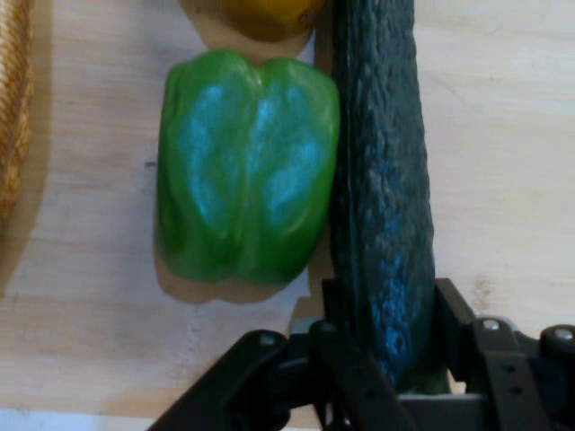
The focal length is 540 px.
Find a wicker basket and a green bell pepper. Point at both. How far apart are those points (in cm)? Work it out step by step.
Wicker basket: pixel (12, 108), depth ≈ 17.5 cm
Green bell pepper: pixel (243, 165), depth ≈ 17.8 cm
Difference across the image ≈ 7.6 cm
Depth difference = 17.8 - 17.5 = 0.3 cm
Straight-line distance = √(difference across the image² + depth difference²) = √(7.6² + 0.3²) = 7.6 cm
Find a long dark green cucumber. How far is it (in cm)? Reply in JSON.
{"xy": [381, 197], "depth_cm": 16.9}
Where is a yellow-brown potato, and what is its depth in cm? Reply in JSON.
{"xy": [265, 17], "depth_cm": 22.0}
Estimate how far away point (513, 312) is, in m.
0.238
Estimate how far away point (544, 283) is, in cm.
24.1
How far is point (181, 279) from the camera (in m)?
0.233
